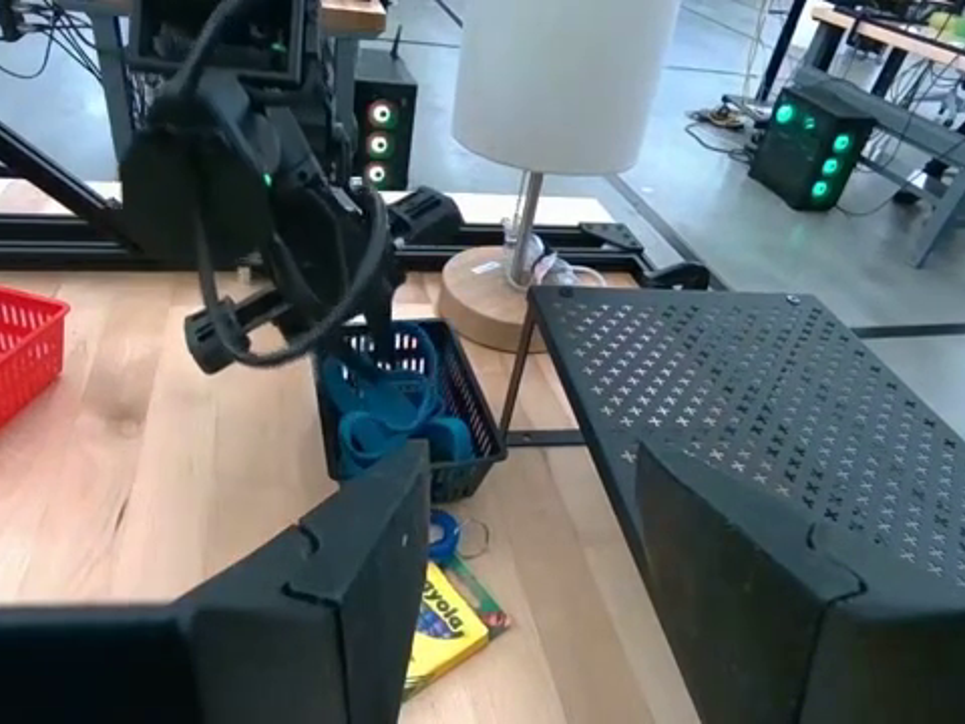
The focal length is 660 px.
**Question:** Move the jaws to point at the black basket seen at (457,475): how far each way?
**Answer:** left by 2.6 cm; down by 16.3 cm

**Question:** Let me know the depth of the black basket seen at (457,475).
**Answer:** around 42.1 cm

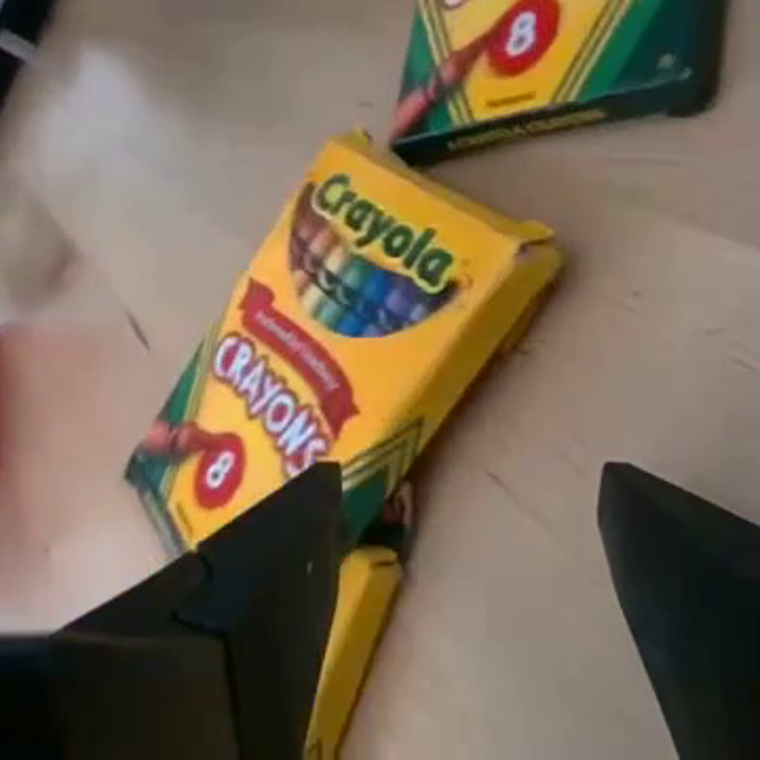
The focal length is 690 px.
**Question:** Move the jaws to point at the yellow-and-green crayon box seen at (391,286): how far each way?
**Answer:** left by 1.6 cm; up by 2.4 cm

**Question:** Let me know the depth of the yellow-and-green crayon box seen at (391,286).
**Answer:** around 14.1 cm

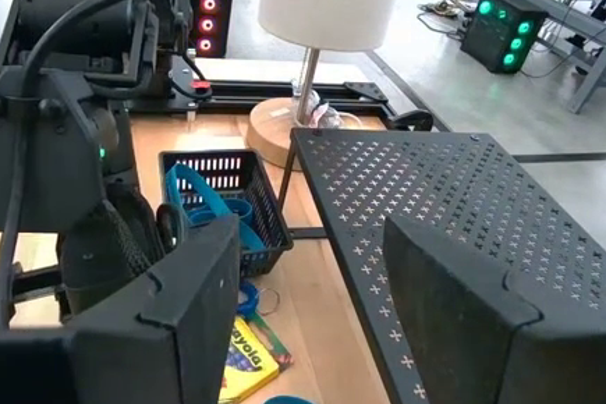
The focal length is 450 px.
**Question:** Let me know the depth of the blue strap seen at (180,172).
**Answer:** around 47.6 cm

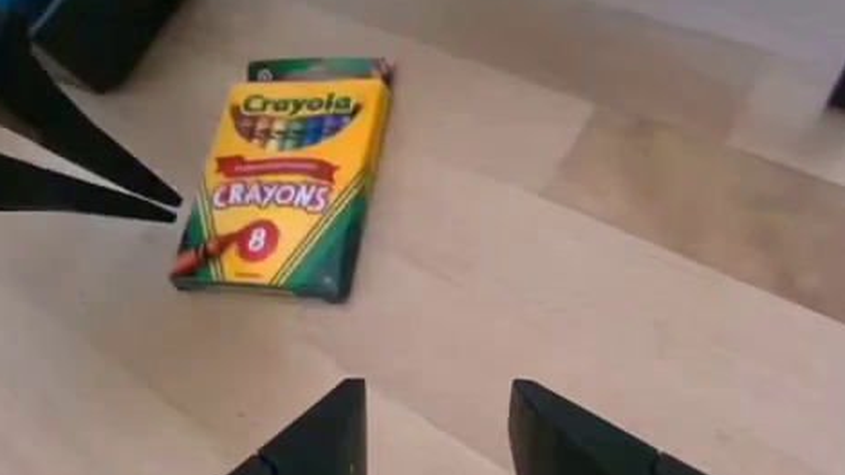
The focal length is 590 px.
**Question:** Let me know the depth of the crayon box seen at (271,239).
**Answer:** around 22.7 cm

